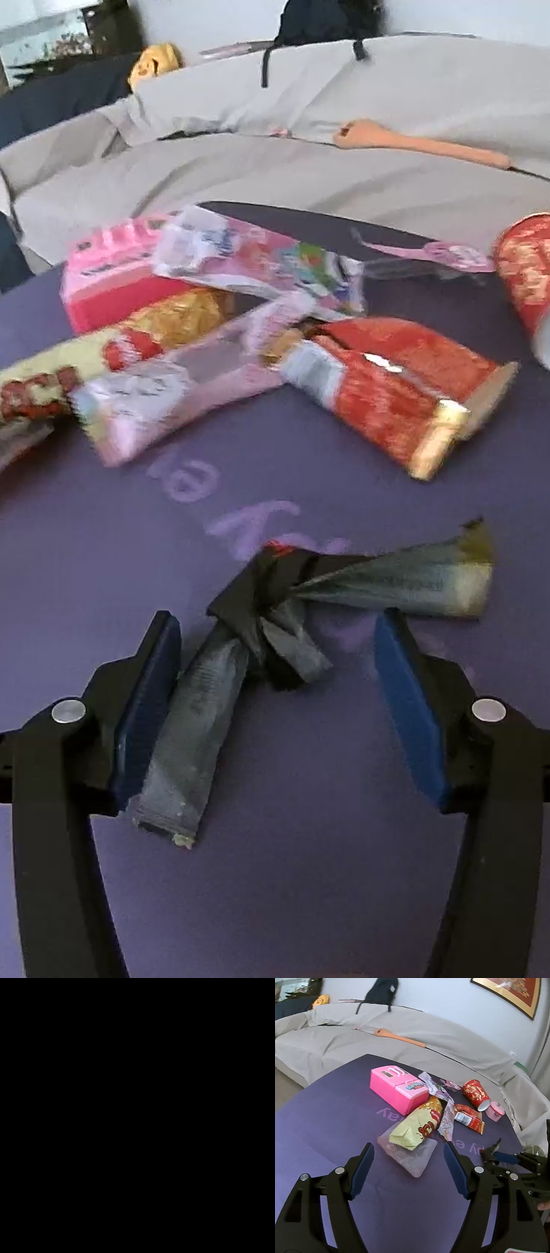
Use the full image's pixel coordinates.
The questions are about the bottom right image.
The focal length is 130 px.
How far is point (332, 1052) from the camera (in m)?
0.552
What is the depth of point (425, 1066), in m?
0.559
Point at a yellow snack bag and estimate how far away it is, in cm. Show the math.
Pixel: (420, 1125)
Edge pixels: (409, 1114), (428, 1136)
Size in pixels = sqrt((428 - 409)^2 + (1136 - 1114)^2) = 29 px
True size ≈ 4.4 cm
Distance = focal length * true size / size in pixels = 130 * 4.4 / 29 = 19.7 cm
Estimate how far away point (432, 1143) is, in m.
0.194
